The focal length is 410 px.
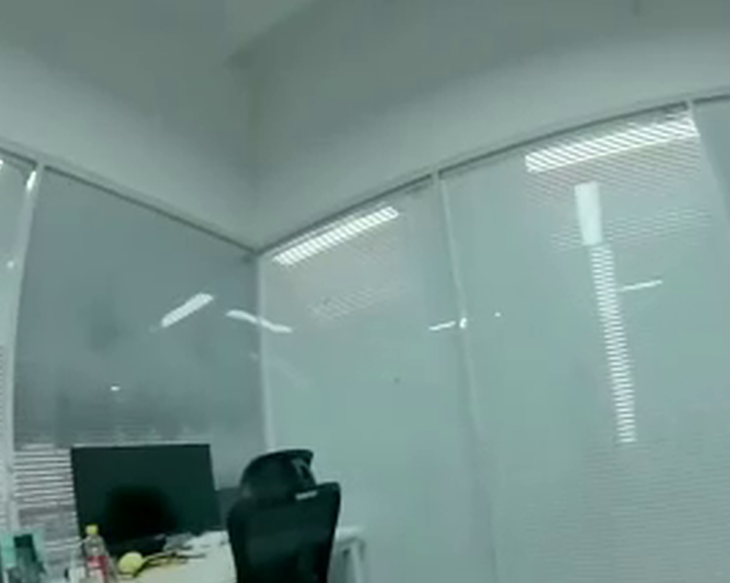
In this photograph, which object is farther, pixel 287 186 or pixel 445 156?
pixel 287 186

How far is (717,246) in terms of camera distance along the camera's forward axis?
124.3cm

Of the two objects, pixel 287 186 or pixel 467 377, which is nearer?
pixel 467 377

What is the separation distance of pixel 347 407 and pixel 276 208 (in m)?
1.272

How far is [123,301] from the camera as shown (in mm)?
1725

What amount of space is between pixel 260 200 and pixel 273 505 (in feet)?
6.327

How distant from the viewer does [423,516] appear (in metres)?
1.515

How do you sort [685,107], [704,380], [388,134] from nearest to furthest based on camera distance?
[704,380] → [685,107] → [388,134]

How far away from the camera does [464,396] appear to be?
5.208 ft

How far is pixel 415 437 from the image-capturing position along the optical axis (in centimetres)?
164.7

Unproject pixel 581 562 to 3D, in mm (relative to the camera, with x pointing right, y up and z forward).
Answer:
(789, -958, 1129)

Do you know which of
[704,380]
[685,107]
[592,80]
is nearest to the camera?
[704,380]

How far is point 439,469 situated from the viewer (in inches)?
60.77

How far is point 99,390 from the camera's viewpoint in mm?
1501

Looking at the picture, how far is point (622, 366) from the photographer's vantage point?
1.299 meters

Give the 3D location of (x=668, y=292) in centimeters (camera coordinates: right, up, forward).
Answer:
(110.2, 5.9, 129.4)

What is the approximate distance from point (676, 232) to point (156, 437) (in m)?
2.261

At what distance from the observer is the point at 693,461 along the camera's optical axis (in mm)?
1054

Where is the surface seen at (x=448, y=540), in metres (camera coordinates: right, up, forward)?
(0.324, -1.005, 1.426)

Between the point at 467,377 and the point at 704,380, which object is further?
the point at 467,377

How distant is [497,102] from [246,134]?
1597 millimetres

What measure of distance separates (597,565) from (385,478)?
965 millimetres

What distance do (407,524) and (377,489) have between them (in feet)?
0.698
